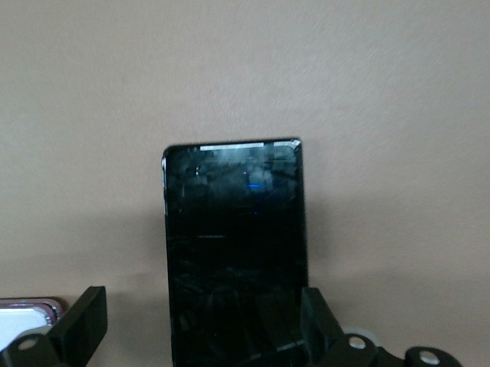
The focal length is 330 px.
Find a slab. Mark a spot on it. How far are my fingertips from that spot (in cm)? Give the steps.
Where the fingertips would meet: at (204, 294), depth: about 16.4 cm
Slab: at (234, 243), depth: about 16.4 cm
Ahead = object depth - fingertip depth = 16.4 - 16.4 = 0.0 cm
Right of the fingertips: about 1.5 cm
Down from the fingertips: about -2.6 cm
Distance = sqrt(ahead^2 + right^2 + down^2) = sqrt(0.0^2 + 1.5^2 + (-2.6)^2) = 3.0 cm
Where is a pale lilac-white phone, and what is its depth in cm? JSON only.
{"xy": [1, 319], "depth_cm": 17.4}
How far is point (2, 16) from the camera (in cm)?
18.6
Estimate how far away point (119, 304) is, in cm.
18.5
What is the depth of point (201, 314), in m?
0.165
